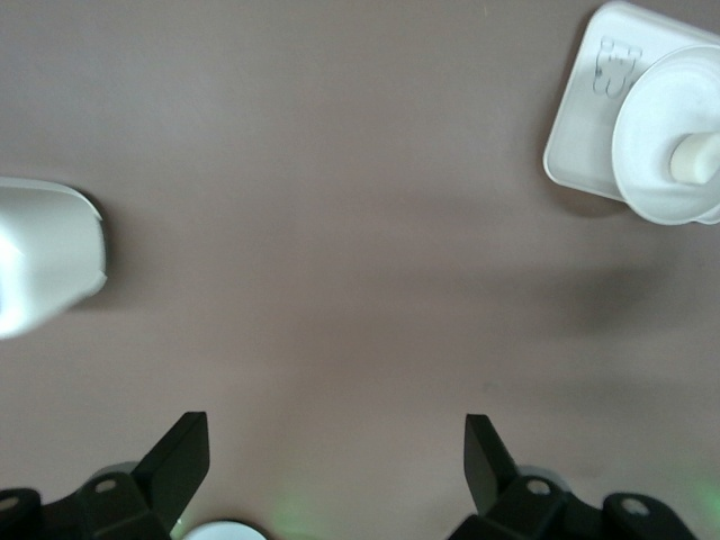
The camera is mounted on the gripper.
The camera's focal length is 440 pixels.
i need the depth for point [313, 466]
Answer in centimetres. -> 66.6 centimetres
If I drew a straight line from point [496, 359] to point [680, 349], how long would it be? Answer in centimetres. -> 31.1 centimetres
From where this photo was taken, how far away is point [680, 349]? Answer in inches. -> 27.3 inches
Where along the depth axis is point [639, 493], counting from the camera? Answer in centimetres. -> 76.8 centimetres
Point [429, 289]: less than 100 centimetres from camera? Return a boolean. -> true
